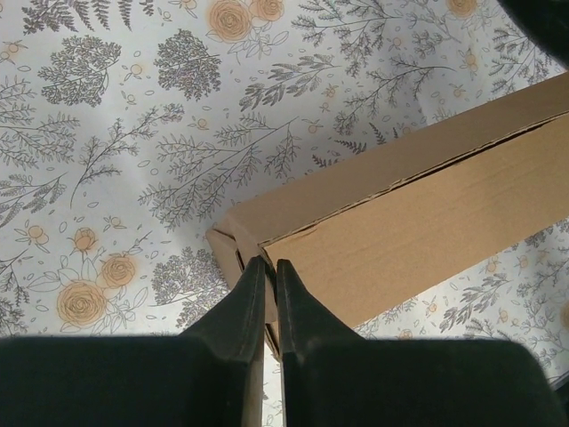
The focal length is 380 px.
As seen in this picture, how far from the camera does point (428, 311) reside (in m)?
0.42

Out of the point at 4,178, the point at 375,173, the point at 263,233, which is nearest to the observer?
the point at 263,233

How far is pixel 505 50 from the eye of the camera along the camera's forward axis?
0.44 m

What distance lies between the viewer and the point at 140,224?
33.9 cm

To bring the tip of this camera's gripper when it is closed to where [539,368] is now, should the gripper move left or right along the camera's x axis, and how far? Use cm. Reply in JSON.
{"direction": "right", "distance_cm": 2.6}

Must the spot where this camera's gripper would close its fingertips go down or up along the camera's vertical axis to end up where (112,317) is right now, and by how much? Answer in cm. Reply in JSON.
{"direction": "down", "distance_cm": 7.2}

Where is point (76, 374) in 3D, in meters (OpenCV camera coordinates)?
(-0.017, 0.013, 0.031)

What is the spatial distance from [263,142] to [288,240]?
0.20m

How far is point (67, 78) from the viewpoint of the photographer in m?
0.32

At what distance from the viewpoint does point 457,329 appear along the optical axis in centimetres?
43.4

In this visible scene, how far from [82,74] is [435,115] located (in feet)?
1.15

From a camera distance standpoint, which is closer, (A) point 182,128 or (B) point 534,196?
(B) point 534,196

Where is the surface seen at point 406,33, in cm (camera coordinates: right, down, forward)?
(13.0, -19.2, 40.8)

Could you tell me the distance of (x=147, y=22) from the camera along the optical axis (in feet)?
1.11

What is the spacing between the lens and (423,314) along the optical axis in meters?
0.42

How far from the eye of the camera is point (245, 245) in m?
0.18

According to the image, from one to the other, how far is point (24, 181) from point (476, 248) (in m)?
0.34

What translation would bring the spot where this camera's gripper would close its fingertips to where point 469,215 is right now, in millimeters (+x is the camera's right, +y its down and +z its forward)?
(106, -19, 62)

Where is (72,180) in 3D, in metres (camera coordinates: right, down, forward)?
(-0.182, -0.029, 0.323)

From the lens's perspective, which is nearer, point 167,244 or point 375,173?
point 375,173

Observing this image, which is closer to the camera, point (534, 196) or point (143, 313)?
point (534, 196)

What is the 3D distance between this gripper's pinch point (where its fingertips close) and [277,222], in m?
0.03

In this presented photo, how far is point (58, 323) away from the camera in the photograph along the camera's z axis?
1.059 ft

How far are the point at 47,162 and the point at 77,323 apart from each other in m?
0.14

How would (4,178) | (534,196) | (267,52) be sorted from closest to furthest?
(534,196)
(4,178)
(267,52)

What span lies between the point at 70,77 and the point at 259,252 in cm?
26.9

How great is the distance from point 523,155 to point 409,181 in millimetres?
79
